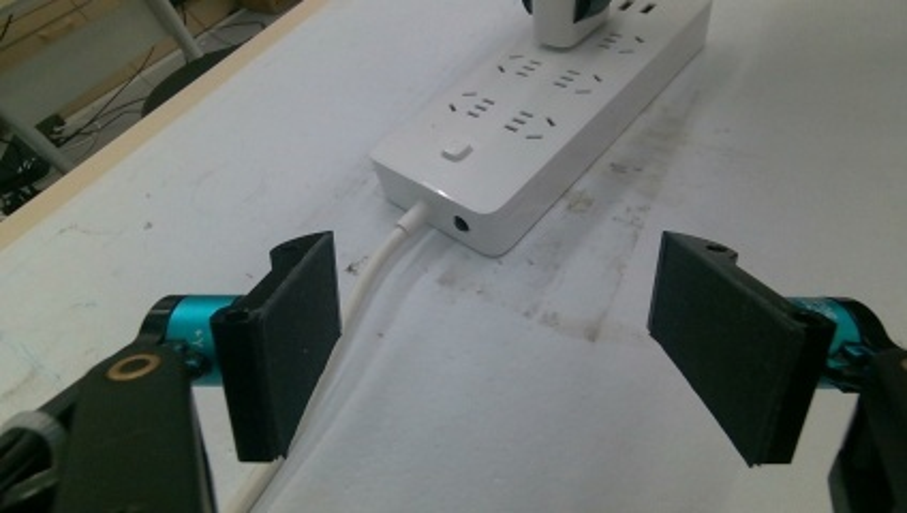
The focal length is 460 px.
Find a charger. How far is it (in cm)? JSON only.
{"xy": [567, 20], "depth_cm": 25.2}
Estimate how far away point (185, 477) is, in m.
0.047
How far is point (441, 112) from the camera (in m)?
0.252
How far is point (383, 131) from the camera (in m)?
0.308
